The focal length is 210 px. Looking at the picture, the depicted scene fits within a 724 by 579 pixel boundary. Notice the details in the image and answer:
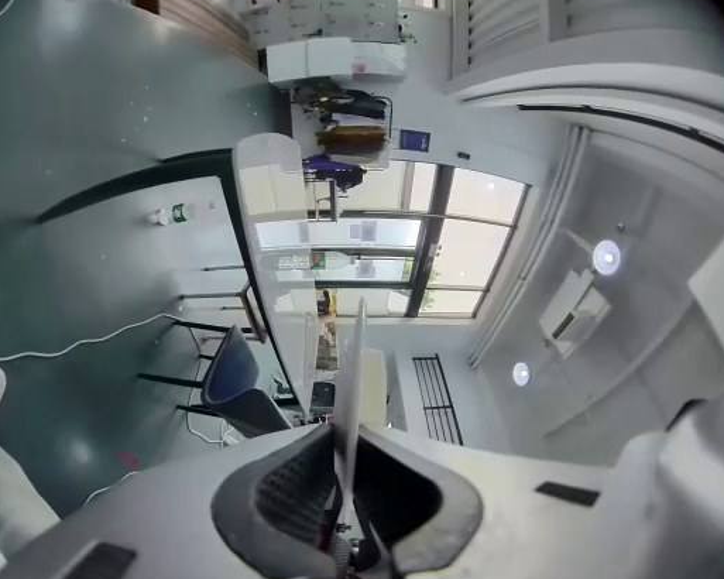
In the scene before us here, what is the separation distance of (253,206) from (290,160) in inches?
16.02

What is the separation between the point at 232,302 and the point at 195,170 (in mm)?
1402

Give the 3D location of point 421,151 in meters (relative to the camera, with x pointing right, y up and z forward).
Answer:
(0.957, 2.182, 3.129)

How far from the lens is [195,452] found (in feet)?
2.74

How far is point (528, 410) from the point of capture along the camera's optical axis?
3.66 metres

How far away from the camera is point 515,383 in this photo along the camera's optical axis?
4117 millimetres

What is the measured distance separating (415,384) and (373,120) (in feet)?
17.65

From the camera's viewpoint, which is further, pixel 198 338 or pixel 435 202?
pixel 435 202

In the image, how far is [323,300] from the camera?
179.45 inches

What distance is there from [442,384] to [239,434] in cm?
499.0

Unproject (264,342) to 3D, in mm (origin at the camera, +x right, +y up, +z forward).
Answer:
(-610, -326, 1224)

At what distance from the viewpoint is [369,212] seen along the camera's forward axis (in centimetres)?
390.5

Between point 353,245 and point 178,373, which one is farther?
point 353,245

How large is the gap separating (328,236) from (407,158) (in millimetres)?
1966

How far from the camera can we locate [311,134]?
2812mm

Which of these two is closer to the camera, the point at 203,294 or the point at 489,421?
the point at 203,294

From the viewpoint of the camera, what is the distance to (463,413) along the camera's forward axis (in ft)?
14.31

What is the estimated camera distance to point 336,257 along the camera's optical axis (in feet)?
2.55

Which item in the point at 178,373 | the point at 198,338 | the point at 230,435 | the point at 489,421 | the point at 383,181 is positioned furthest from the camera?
the point at 489,421

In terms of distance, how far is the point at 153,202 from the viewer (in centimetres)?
74.2

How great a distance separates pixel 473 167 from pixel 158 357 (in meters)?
4.52

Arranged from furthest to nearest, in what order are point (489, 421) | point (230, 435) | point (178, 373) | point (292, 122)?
point (489, 421) > point (292, 122) > point (230, 435) > point (178, 373)

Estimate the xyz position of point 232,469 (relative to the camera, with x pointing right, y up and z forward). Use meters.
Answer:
(-0.044, -0.061, 0.049)
